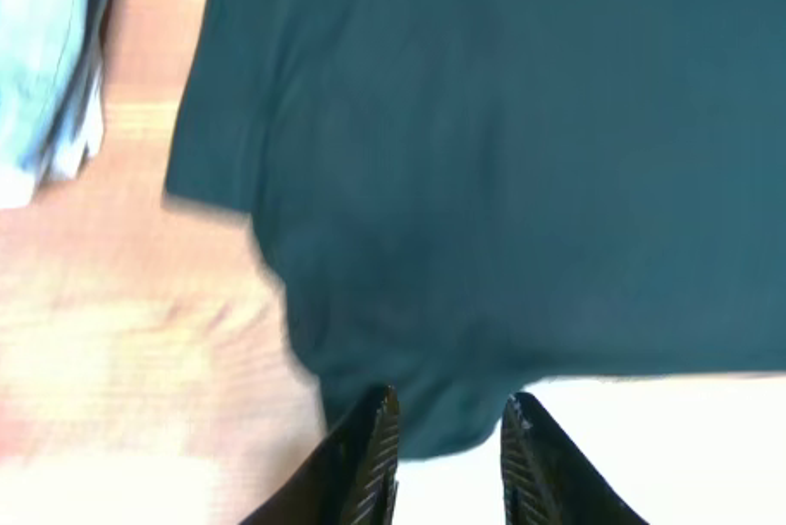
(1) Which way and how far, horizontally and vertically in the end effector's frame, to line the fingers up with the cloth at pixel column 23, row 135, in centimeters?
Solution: left 27.8 centimeters, down 3.7 centimeters
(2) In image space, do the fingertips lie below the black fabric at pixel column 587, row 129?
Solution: yes
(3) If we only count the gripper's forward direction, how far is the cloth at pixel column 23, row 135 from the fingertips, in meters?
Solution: approx. 0.271 meters
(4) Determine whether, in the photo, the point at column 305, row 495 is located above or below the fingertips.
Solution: below
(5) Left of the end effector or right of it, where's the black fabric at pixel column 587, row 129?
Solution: right
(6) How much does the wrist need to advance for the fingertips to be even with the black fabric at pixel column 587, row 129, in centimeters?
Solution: approx. 32.4 centimeters
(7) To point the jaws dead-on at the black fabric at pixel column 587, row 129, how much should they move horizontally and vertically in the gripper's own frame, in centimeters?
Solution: right 9.6 centimeters, down 5.0 centimeters
